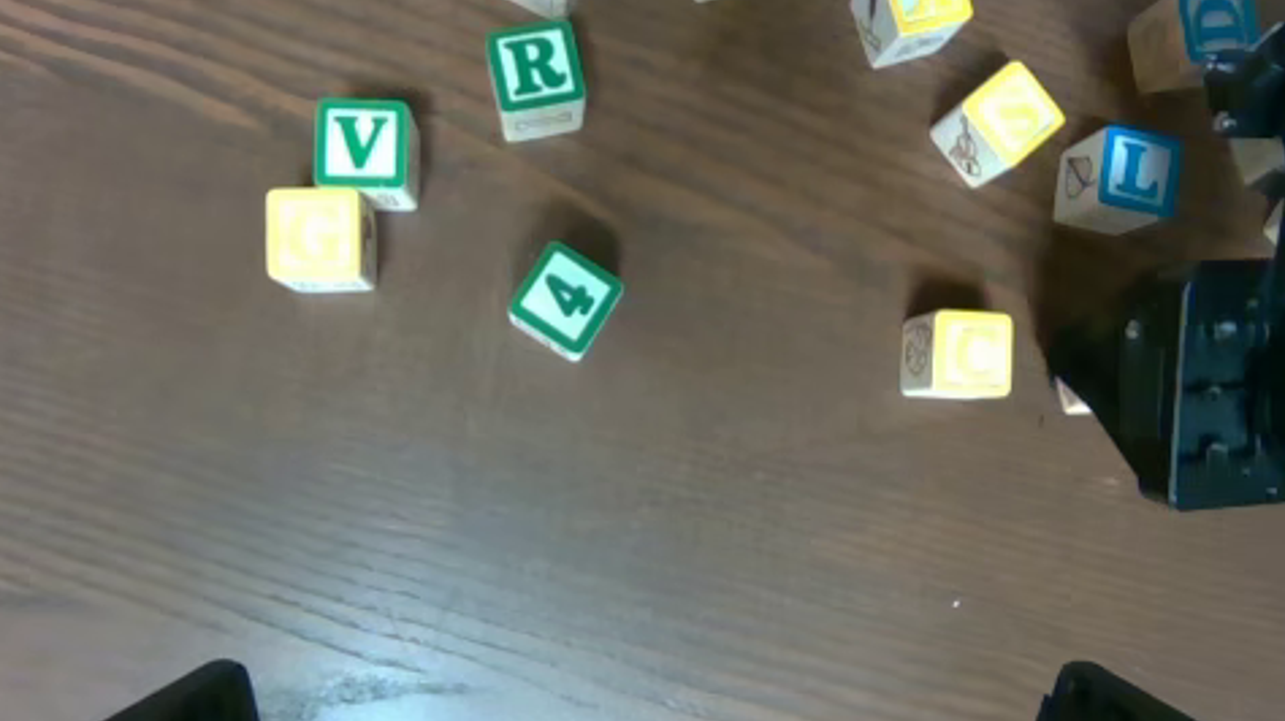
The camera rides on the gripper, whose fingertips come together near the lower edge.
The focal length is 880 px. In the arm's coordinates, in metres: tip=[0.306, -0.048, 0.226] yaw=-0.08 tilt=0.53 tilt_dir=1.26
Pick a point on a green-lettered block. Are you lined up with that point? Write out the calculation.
Green-lettered block: at (562, 307)
Spot straight below the gripper: (558, 529)
Offset right in the image: about -0.001 m
Offset up in the image: about 0.077 m
Image right, in the arm's axes = (cos(yaw), sin(yaw)) = (cos(-0.08), sin(-0.08)) = (0.997, -0.080)
Image up, in the arm's axes = (-sin(yaw), cos(yaw)) = (0.080, 0.997)
Move = offset right * image right + offset up * image up = -0.001 * (0.997, -0.080) + 0.077 * (0.080, 0.997) = (0.005, 0.077) m
Goal = tip + move = (0.306, -0.048) + (0.005, 0.077) = (0.311, 0.029) m
Distance to move = sqrt(0.005^2 + 0.077^2) = 0.077 m
Lined up (within 0.02 m)? 0.077 >= 0.02, so no
